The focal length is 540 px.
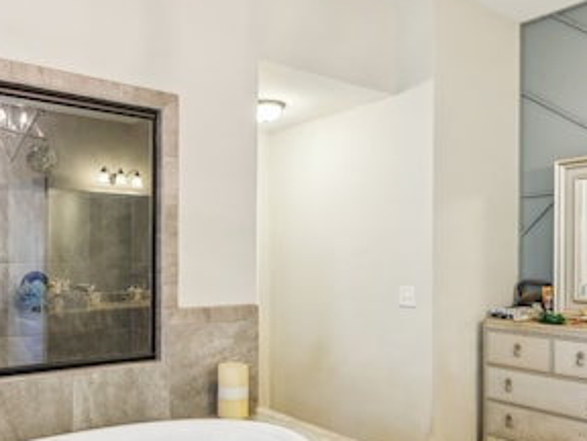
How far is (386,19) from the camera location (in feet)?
10.7

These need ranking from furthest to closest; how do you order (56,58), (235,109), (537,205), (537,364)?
(537,205) > (537,364) > (235,109) > (56,58)

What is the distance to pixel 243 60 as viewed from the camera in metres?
2.54

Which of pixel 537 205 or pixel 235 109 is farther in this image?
pixel 537 205

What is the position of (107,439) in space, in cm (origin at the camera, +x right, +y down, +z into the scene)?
(-67, 79, 185)

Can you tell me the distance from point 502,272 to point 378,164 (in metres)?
1.04

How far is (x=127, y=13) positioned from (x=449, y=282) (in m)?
2.13

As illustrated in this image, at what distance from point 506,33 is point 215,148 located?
2.19 meters

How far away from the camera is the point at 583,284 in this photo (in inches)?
128

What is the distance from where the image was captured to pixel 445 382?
3.01 metres

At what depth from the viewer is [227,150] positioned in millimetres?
2466

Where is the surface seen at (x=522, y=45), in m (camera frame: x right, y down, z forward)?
(1.45, -1.11, 3.66)

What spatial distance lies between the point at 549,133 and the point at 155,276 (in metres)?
2.60

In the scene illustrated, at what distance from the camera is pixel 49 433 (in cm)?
191

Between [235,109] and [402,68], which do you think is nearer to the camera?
[235,109]

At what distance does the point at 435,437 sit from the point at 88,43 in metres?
2.57

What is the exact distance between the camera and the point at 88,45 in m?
2.08

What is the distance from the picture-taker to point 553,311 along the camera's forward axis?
3.31 meters

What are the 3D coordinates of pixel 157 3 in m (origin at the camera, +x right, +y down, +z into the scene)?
(-0.58, -0.90, 2.28)

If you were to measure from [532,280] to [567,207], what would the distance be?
0.50m

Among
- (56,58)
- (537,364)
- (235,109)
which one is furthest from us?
(537,364)

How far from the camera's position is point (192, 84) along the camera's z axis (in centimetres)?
237

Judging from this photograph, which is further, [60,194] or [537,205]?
[537,205]
